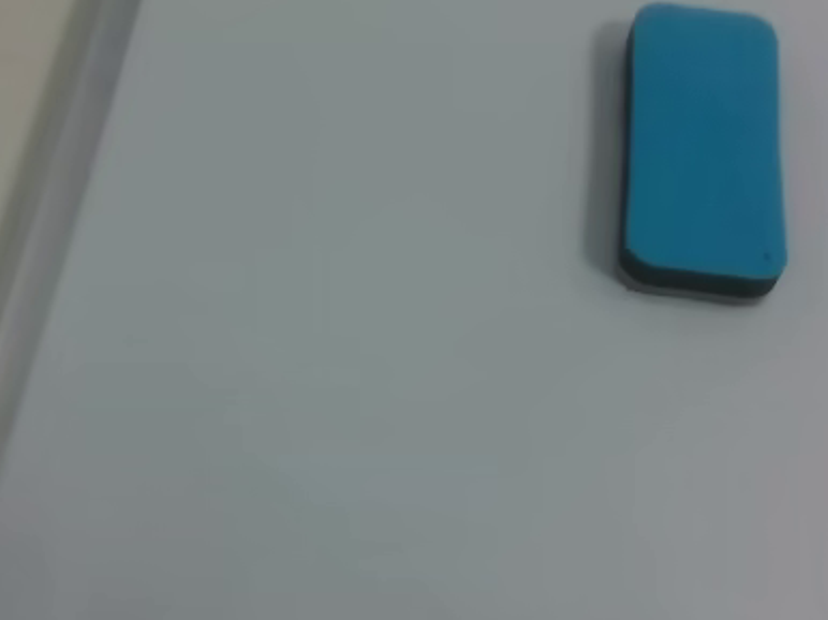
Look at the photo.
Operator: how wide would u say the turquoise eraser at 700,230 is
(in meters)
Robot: roughly 0.050 meters
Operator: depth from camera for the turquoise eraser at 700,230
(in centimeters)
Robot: roughly 40.4 centimeters
